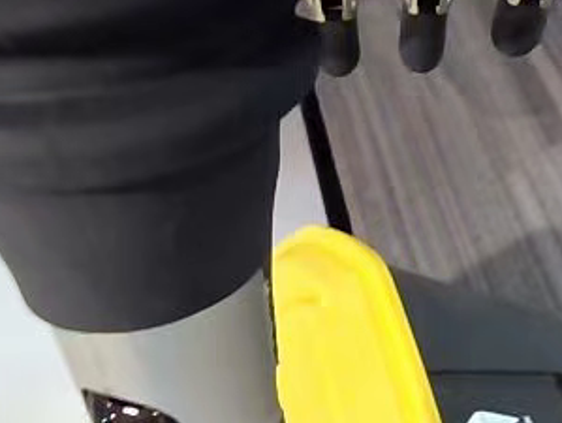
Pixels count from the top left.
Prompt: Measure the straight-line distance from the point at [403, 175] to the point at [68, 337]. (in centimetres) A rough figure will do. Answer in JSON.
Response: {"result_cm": 85}

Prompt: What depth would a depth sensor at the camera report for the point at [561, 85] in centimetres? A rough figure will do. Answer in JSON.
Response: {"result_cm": 70}

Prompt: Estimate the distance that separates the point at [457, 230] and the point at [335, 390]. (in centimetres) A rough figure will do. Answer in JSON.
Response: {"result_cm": 52}

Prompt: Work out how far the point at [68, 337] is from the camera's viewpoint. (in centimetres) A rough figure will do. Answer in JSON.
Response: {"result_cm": 6}

